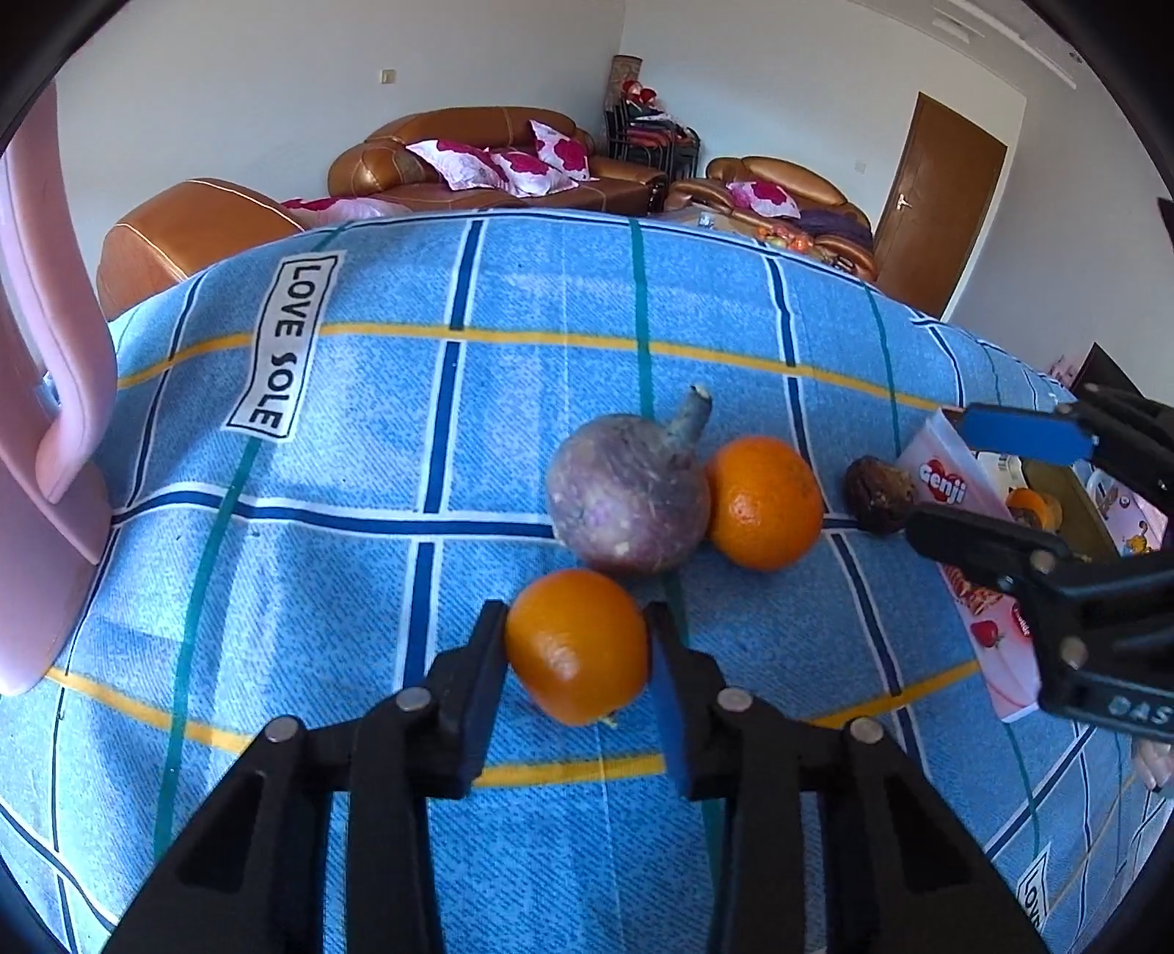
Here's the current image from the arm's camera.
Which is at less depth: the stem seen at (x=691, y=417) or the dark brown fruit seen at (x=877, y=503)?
Pretty sure it's the stem.

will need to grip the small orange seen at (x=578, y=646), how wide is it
That'd be about 3.3 centimeters.

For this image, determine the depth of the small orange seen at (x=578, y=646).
9.5 centimeters, roughly.

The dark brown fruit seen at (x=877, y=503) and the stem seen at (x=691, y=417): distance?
My estimate is 10.7 centimeters.

